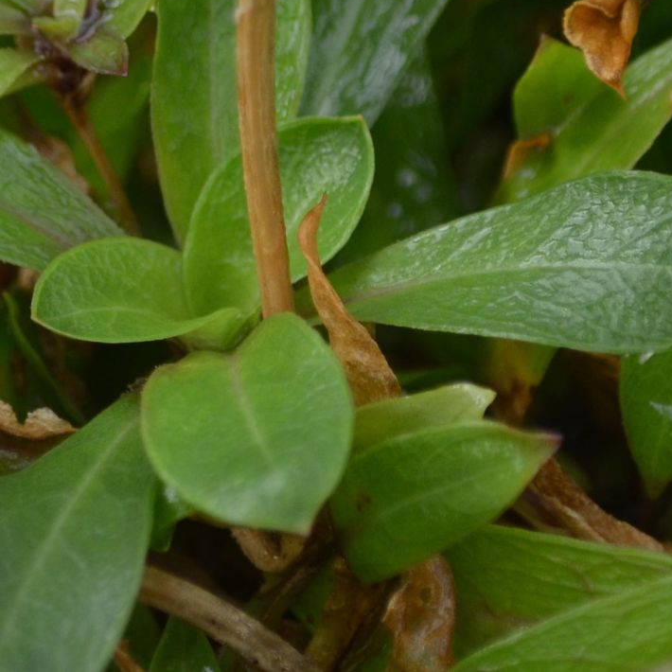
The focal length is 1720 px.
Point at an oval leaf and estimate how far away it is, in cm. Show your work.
Position in the image: (429, 491)
Edge pixels: (338, 537), (550, 436)
Size in the image = sqrt((550 - 338)^2 + (537 - 436)^2) = 235 px
True size ≈ 2.1 cm
Depth = focal length * true size / size in the image = 1720 * 2.1 / 235 = 15.4 cm
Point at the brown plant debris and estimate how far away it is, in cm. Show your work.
Position in the image: (345, 327)
Edge pixels: (302, 221), (378, 398)
Size in the image = sqrt((378 - 302)^2 + (398 - 221)^2) = 193 px
True size ≈ 1.9 cm
Depth = focal length * true size / size in the image = 1720 * 1.9 / 193 = 16.9 cm
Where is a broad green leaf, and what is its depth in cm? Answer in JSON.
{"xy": [608, 114], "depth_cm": 19.5}
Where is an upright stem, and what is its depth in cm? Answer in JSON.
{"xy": [262, 139], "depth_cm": 14.7}
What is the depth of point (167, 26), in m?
0.189
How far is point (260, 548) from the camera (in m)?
0.169
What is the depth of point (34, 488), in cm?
16.0
